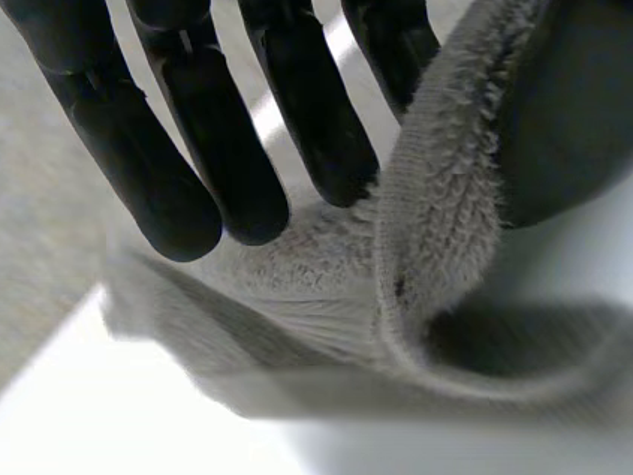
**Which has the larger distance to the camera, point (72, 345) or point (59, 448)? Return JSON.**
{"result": "point (72, 345)"}

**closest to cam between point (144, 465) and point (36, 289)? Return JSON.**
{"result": "point (144, 465)"}

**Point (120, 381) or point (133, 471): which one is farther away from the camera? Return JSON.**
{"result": "point (120, 381)"}

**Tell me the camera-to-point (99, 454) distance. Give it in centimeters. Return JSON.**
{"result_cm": 32.7}

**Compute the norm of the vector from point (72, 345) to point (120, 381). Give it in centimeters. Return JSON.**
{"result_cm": 16.5}

